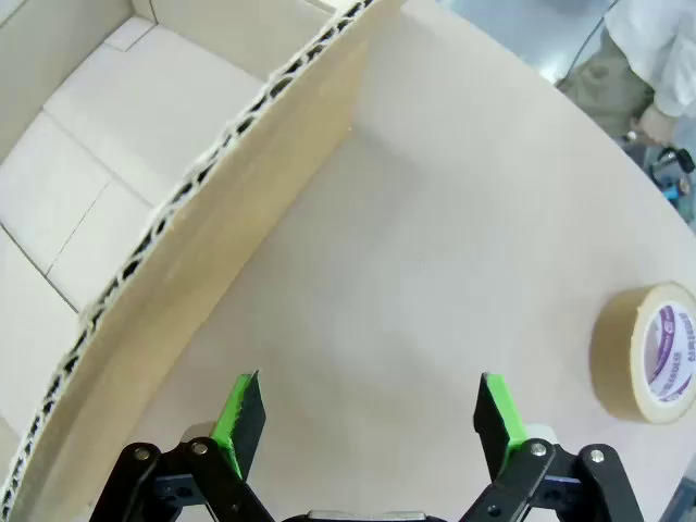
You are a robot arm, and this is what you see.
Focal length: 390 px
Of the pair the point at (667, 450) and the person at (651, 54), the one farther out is the person at (651, 54).
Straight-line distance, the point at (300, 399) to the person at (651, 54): 79.2 cm.
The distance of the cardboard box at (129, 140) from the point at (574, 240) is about 35.8 cm.
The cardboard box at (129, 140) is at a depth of 25.6 cm.
